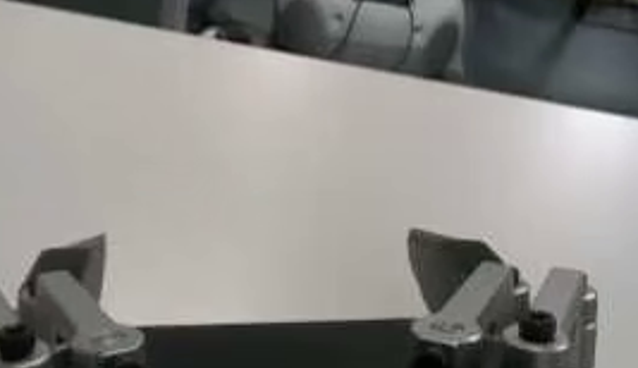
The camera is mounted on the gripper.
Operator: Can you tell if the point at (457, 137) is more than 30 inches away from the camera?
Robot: no
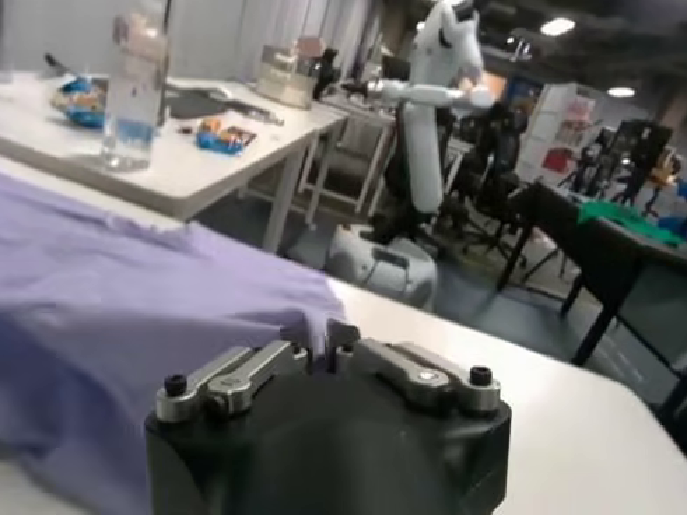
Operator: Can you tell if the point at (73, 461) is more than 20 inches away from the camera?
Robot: no
